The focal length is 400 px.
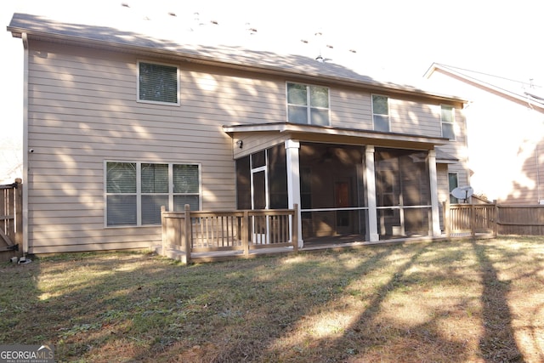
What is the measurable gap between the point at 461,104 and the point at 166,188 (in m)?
11.1

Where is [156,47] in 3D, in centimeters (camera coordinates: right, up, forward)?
(-278, 324, 955)

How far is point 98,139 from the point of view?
9.05 meters

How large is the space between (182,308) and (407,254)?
5.19 meters

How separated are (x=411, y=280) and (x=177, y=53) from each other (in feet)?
24.2

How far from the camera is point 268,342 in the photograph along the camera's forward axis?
10.1 feet

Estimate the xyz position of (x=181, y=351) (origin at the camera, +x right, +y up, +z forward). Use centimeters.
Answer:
(-68, -127, 296)

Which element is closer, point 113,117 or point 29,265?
point 29,265

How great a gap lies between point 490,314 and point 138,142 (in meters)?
8.08

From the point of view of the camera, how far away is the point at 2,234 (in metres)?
7.94

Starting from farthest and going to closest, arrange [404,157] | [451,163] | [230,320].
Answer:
[451,163]
[404,157]
[230,320]

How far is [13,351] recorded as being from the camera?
3.02 metres

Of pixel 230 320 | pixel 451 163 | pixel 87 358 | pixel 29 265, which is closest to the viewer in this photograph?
pixel 87 358

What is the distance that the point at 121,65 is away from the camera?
937 cm

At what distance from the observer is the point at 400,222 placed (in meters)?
10.5

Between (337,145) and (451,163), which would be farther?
(451,163)

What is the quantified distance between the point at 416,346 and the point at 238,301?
1.98 m

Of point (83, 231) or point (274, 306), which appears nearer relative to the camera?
point (274, 306)

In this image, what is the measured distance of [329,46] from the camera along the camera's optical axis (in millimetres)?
15773

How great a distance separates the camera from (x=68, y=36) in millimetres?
8523

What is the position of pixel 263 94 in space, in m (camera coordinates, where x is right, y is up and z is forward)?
(-0.25, 2.41, 10.98)

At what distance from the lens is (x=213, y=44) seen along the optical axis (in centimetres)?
1152

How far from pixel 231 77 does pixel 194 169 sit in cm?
270
